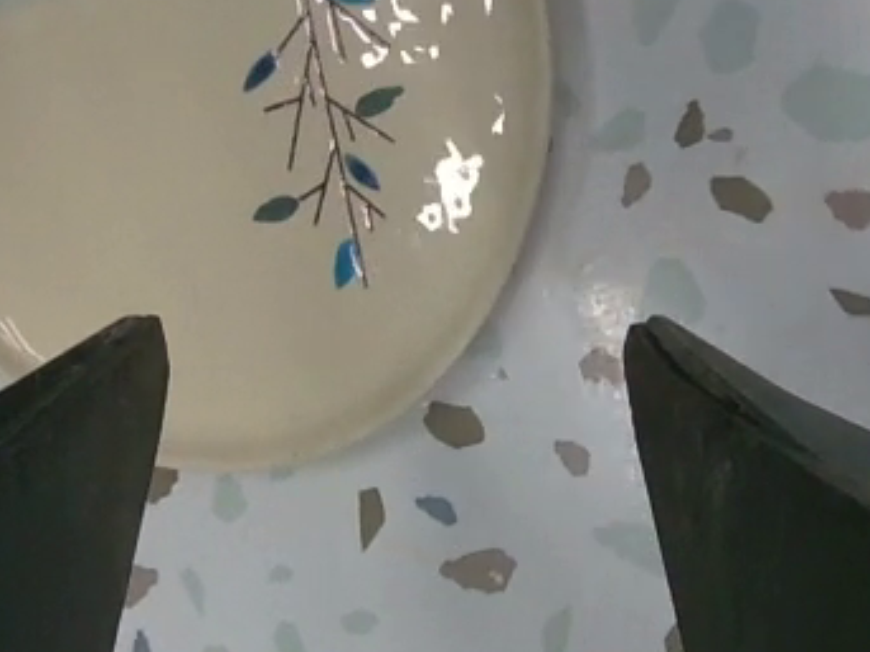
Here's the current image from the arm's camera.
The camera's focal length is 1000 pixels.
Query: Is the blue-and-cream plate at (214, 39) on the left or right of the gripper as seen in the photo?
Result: left
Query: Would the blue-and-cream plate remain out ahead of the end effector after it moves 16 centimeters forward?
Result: No.
